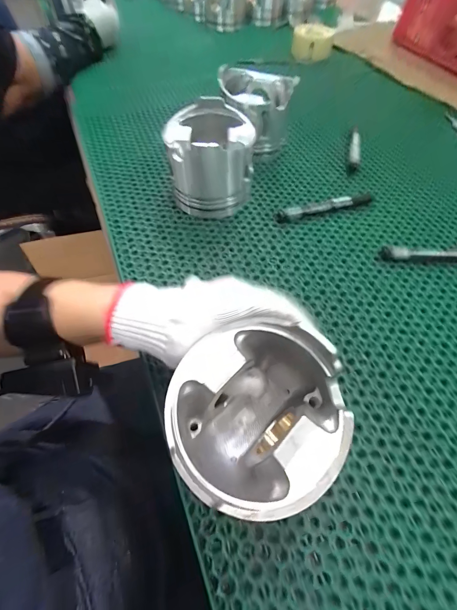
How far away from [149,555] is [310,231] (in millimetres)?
473

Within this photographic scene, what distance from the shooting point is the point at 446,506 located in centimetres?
21.6

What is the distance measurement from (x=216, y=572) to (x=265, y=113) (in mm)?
495

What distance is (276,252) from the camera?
349 millimetres

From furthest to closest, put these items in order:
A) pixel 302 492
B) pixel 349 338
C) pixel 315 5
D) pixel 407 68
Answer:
pixel 315 5, pixel 407 68, pixel 349 338, pixel 302 492

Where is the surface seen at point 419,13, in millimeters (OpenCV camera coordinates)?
(417, -636, 602)

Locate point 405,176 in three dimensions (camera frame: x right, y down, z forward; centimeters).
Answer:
(27.9, -20.2, 43.5)

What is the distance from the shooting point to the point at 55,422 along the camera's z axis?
369 mm

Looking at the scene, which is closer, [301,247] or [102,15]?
[301,247]

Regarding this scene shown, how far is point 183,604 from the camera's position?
0.32 metres

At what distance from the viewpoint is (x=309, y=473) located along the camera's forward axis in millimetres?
155

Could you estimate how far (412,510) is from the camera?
0.21 metres

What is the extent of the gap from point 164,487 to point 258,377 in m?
0.32

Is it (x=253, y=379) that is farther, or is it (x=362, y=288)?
(x=362, y=288)

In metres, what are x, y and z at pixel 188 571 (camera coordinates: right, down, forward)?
(-0.050, 0.334, 0.345)

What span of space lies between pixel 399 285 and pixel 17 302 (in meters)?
0.38

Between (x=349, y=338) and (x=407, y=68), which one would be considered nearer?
(x=349, y=338)

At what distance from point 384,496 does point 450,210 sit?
39.1 cm

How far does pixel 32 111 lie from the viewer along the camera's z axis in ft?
1.83

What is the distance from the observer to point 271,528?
0.21 meters

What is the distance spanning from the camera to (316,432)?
16.5cm

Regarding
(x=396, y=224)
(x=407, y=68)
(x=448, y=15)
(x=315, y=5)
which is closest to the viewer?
(x=396, y=224)

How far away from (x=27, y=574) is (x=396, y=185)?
0.59 meters
